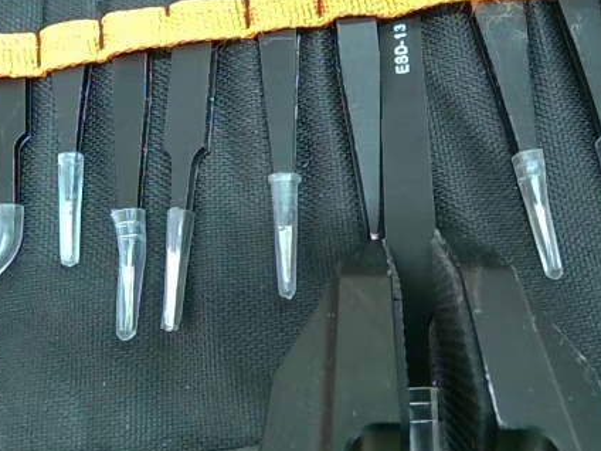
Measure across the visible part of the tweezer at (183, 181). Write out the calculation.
True span ≈ 6.0 cm
Edges: (171, 331), (195, 44)
Apparent span = √((195 - 171)² + (331 - 44)²) = 288 px
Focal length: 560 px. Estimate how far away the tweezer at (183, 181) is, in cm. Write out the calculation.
Distance from the camera = focal length × true span / apparent span = 560 × 6.0 / 288 = 11.7 cm
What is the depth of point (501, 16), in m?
0.119
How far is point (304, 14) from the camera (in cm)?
12.0
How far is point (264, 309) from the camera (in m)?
0.108
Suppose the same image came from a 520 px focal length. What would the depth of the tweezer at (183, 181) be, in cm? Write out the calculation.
Distance from the camera = focal length × true span / apparent span = 520 × 6.0 / 288 = 10.8 cm
